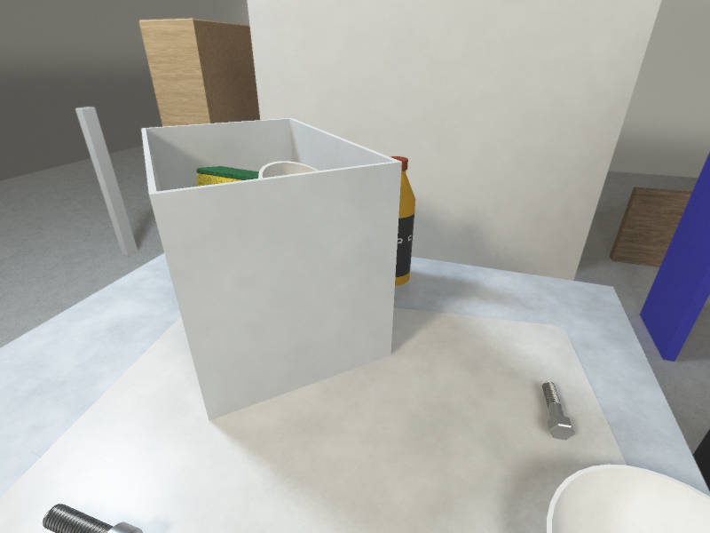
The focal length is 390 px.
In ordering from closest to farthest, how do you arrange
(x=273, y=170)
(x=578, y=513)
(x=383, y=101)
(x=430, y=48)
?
1. (x=578, y=513)
2. (x=273, y=170)
3. (x=430, y=48)
4. (x=383, y=101)

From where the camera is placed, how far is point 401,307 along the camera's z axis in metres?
0.528

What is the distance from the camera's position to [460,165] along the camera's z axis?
0.811 m

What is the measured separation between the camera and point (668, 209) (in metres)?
2.135

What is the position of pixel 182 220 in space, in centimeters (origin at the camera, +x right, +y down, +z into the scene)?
(-12.3, -3.3, 27.5)

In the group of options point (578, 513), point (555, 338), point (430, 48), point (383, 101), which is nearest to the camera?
point (578, 513)

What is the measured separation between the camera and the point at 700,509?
0.869 ft

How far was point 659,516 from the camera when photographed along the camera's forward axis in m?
0.274

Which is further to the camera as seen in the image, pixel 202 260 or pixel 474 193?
pixel 474 193

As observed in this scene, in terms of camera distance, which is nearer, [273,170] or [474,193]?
[273,170]

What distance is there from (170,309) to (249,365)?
0.229 meters

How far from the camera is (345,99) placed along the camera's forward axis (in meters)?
0.825

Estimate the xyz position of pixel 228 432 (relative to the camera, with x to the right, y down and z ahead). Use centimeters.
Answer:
(-11.5, 15.1, 35.2)

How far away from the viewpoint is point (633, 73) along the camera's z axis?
652mm

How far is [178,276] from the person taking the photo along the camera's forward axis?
0.955 ft

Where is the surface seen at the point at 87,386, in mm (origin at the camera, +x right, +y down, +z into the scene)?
(-278, 125, 402)

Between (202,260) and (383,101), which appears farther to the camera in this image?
(383,101)

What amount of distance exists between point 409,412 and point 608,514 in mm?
165

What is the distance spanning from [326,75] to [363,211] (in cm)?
59.6

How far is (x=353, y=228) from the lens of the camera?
1.129 feet

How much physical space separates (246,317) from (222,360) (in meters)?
0.046

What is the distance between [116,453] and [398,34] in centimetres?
78.2

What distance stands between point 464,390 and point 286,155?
1.359 ft
